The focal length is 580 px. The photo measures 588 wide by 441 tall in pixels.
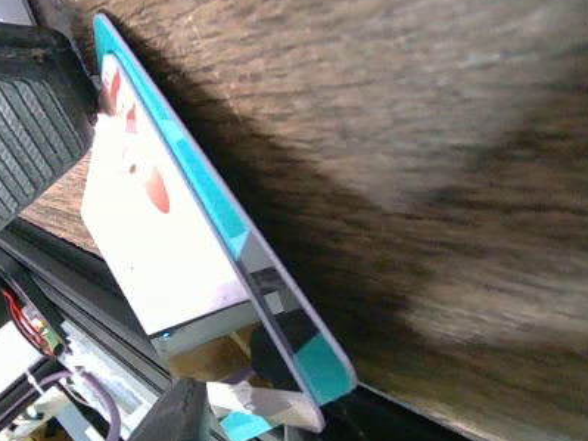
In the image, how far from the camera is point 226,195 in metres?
0.067

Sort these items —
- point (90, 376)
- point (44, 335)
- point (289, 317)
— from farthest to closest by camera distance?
point (90, 376) → point (44, 335) → point (289, 317)

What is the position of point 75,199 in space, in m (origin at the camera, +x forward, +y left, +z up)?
(0.143, 0.056, 0.005)

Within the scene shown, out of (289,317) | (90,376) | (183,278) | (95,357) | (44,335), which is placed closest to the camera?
(289,317)

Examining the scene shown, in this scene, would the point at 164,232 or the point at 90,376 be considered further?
the point at 90,376

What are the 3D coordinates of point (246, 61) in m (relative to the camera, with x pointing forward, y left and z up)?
(0.056, 0.005, 0.016)

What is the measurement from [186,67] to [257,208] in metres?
0.020

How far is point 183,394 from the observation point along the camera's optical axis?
0.083 m

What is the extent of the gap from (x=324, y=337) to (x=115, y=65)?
43 millimetres

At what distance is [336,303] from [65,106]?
0.148 feet

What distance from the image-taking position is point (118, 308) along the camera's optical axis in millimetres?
223

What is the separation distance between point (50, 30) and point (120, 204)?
32mm

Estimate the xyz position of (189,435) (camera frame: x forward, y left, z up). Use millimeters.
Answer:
(75, 14, -28)

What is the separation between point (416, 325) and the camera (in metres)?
0.067

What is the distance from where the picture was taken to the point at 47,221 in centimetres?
19.0

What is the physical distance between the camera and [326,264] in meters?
0.072

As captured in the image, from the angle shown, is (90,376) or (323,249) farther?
(90,376)

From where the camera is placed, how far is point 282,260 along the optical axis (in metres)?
0.079

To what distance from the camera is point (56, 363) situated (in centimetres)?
75.7

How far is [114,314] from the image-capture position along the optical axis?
22.1cm

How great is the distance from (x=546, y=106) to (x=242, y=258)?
3.9cm

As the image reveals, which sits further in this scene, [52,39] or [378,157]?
[52,39]

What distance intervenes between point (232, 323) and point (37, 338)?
0.377 meters
